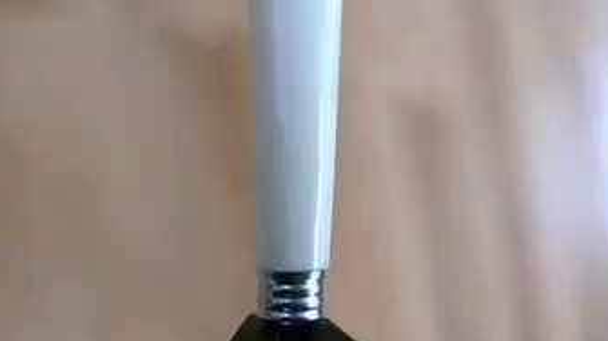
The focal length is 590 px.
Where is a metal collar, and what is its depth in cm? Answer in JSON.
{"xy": [293, 294], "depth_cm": 10.1}
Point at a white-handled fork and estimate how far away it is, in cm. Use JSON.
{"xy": [294, 93], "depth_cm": 9.8}
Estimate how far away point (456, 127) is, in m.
0.273
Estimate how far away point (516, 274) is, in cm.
29.2
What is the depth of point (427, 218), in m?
0.273
